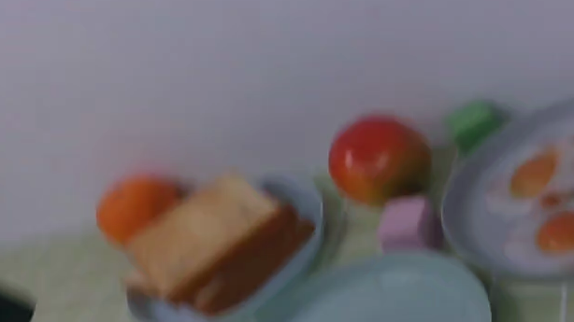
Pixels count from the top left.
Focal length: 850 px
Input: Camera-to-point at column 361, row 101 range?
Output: I'd estimate 28.0 inches.
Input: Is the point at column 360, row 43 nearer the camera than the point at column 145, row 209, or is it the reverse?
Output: The point at column 360, row 43, by the look of it.
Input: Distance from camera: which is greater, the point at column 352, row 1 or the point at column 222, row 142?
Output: The point at column 222, row 142, by depth.
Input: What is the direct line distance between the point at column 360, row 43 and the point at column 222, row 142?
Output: Around 7.2 inches, point to point.
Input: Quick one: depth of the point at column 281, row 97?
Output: 28.8 inches or so.
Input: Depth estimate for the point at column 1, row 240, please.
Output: About 38.8 inches from the camera.
